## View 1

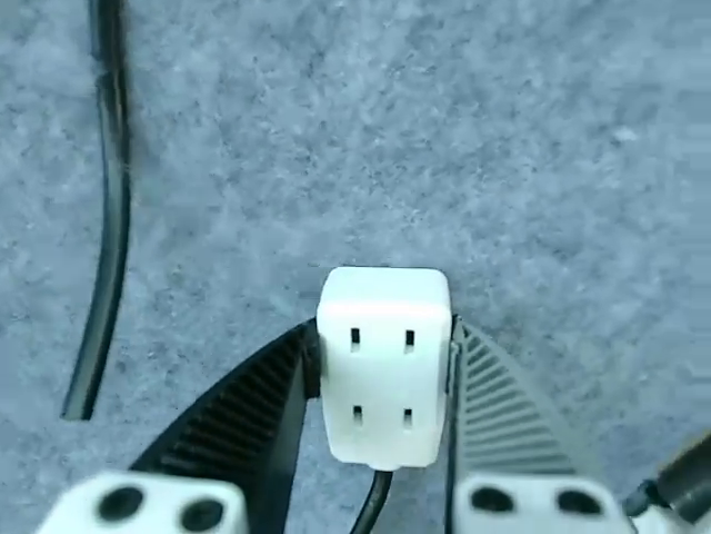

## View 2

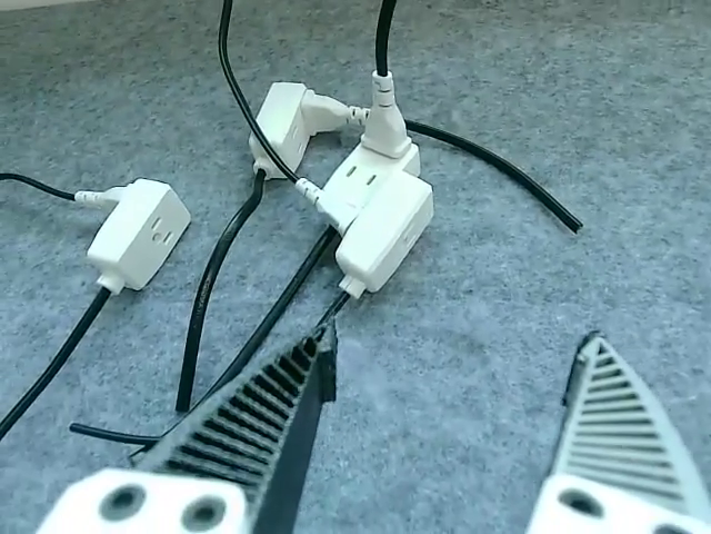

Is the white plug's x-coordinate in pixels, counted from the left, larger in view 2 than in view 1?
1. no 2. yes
1. no
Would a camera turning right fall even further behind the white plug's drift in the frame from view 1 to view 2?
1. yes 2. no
1. yes
